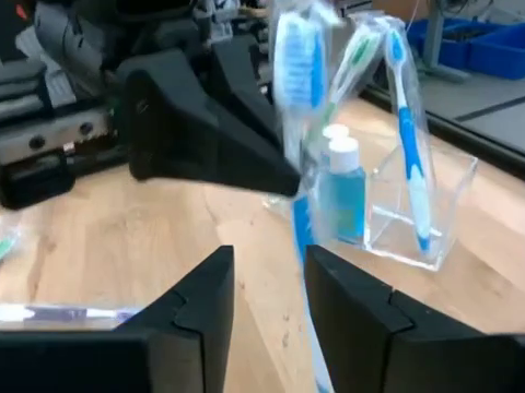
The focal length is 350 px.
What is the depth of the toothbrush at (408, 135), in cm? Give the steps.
True size: about 18.3 cm
Edges: (391, 30), (427, 252)
Size in the image = sqrt((427 - 391)^2 + (252 - 30)^2) = 225 px
Depth = focal length * true size / size in the image = 350 * 18.3 / 225 = 28.5 cm
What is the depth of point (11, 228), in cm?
44.3
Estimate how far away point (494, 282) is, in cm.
26.4
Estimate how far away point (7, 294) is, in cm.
34.8
